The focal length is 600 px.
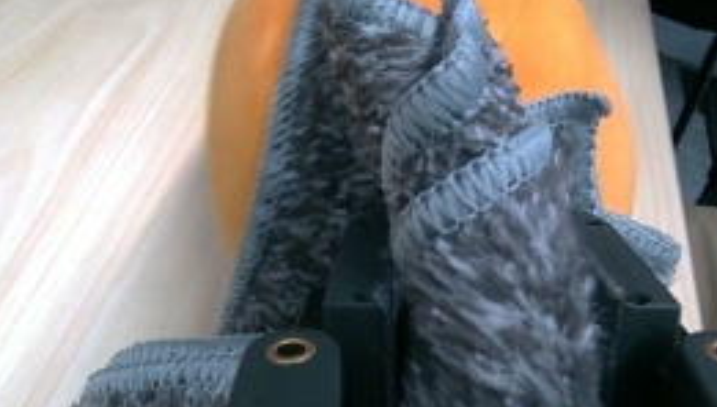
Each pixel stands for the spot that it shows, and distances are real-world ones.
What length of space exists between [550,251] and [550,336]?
12 mm

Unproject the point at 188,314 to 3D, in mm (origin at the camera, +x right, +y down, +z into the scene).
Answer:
(-49, 33, 179)

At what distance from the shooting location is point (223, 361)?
8.3cm

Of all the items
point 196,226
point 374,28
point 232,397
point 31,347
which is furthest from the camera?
point 196,226

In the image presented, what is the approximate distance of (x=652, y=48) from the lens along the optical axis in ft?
1.005

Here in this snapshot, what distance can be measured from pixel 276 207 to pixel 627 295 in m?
0.070

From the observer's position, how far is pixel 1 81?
0.225 metres

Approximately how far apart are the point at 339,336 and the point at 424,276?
0.044 ft

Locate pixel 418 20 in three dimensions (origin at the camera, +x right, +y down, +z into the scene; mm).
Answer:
(10, -30, 98)

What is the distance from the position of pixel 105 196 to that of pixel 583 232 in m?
0.160

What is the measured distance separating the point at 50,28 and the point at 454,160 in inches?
8.65

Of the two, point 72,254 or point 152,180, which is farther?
point 152,180

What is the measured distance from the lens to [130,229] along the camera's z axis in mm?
195

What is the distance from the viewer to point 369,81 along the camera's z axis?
9.7 cm

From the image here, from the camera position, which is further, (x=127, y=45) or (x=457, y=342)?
(x=127, y=45)

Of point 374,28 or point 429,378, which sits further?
point 374,28

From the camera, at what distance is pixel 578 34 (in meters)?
0.148

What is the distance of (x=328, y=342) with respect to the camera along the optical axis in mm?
74

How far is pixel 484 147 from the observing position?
8.1 cm

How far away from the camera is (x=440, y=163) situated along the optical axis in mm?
82

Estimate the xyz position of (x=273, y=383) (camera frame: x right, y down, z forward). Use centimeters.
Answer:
(-0.9, 2.0, 6.7)

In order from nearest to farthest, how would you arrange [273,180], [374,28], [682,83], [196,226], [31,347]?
[374,28]
[273,180]
[31,347]
[196,226]
[682,83]

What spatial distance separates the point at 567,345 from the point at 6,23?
0.252 metres
